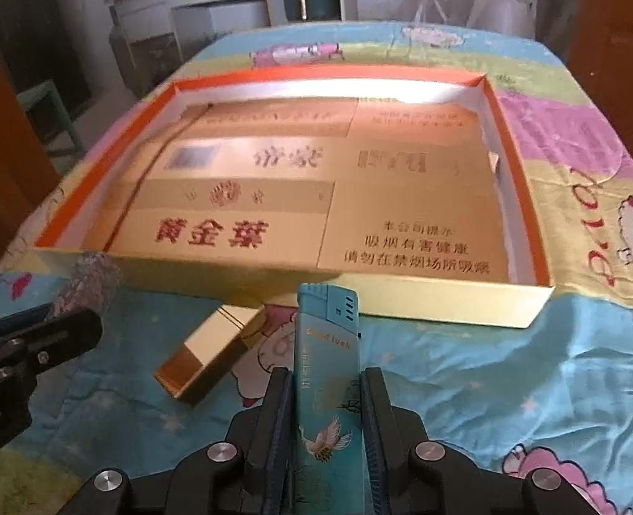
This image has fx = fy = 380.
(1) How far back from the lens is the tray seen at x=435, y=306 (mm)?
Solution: 162 millimetres
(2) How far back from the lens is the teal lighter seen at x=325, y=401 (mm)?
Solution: 111 millimetres
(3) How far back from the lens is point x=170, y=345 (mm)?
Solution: 181 millimetres
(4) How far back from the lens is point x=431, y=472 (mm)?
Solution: 66 millimetres
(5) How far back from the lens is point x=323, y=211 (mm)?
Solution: 225 millimetres
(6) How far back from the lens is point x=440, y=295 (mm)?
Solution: 155 millimetres
